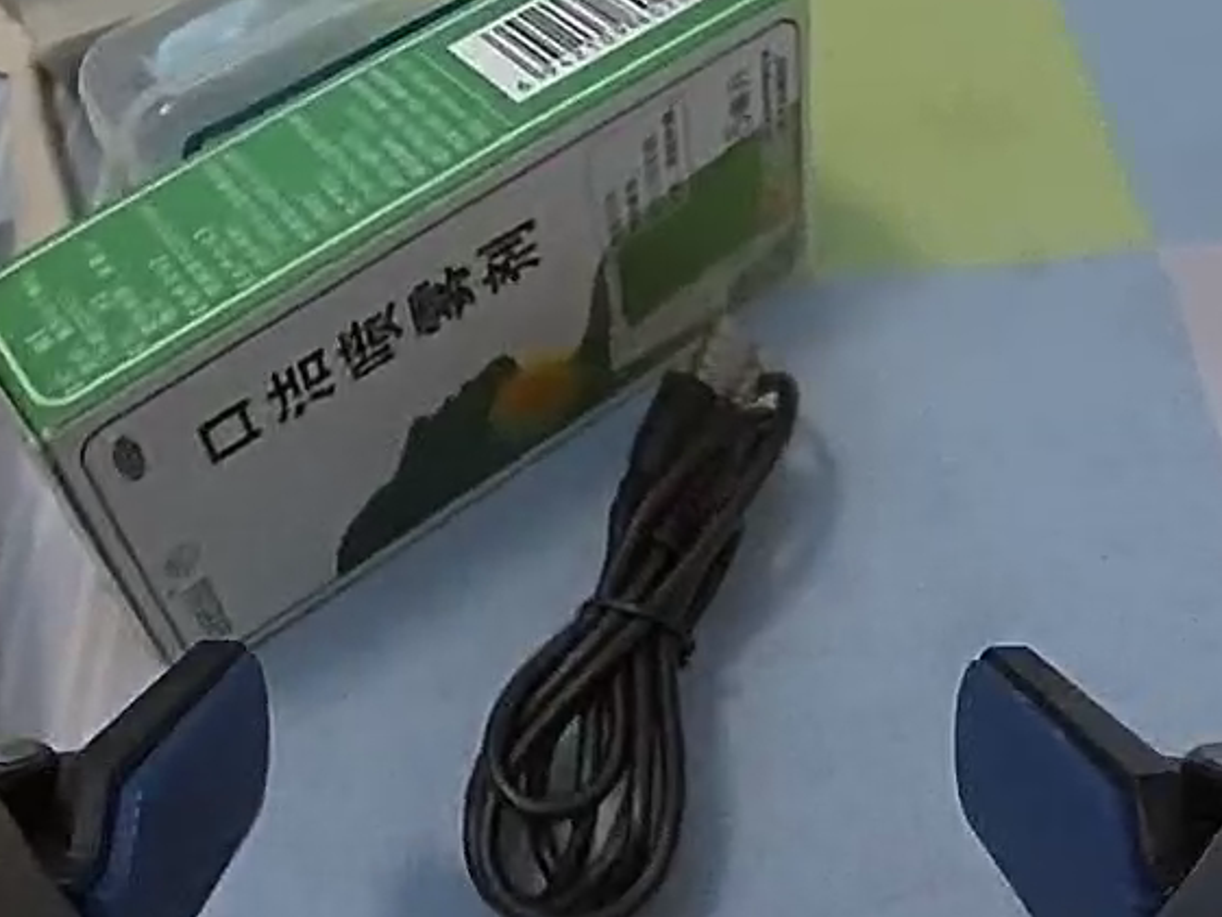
From the image, the width of the green spray box at pixel (388, 286) is estimated at 6.0 cm.
The green spray box at pixel (388, 286) sits 19.4 cm from the camera.
